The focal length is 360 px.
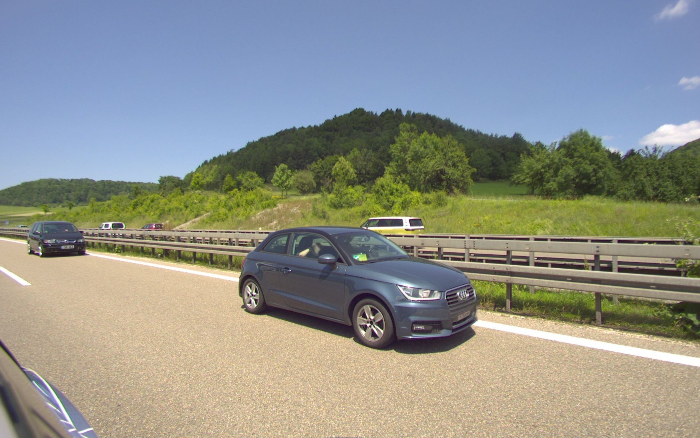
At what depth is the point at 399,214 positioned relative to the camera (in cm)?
3801

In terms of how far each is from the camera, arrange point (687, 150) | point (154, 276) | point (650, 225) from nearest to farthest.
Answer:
point (154, 276) < point (650, 225) < point (687, 150)

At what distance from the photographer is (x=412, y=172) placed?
58439 mm

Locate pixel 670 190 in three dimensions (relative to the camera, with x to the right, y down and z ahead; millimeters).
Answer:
(38657, -3104, 43114)

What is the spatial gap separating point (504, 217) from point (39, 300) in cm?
3015

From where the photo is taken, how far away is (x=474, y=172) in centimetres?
5439

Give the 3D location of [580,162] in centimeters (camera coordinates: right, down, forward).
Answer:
(3048, -691, 4705)

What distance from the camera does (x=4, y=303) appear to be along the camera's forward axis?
6.92 meters

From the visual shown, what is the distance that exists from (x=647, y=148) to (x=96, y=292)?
6157 cm

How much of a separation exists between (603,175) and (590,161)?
230 cm

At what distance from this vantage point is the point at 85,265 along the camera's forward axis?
13573 millimetres

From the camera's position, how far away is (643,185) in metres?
43.8

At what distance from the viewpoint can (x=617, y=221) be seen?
23993 mm

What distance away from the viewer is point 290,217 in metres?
49.8

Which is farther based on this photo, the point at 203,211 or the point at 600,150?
the point at 203,211

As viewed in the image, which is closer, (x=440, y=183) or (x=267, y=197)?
(x=440, y=183)

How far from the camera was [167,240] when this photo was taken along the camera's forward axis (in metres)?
16.4

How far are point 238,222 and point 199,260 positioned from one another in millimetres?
40191

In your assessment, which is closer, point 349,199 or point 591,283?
point 591,283

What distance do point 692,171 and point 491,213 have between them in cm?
3223

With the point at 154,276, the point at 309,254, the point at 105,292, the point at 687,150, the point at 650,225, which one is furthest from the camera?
the point at 687,150

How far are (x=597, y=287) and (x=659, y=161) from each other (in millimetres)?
56261

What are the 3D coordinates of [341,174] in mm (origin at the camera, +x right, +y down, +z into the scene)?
(-404, -5424, 47144)
